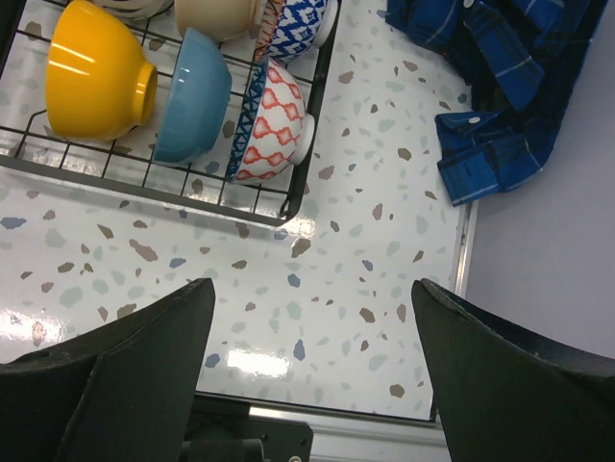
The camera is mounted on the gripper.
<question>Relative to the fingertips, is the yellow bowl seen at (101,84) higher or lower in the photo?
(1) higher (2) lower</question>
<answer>(1) higher</answer>
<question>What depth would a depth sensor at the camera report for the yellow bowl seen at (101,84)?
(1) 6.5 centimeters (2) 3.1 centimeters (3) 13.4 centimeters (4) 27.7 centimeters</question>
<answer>(4) 27.7 centimeters</answer>
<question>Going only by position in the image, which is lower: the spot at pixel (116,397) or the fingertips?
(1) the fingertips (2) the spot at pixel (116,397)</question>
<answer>(2) the spot at pixel (116,397)</answer>
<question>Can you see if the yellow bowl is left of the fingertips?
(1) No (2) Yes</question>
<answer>(2) Yes</answer>
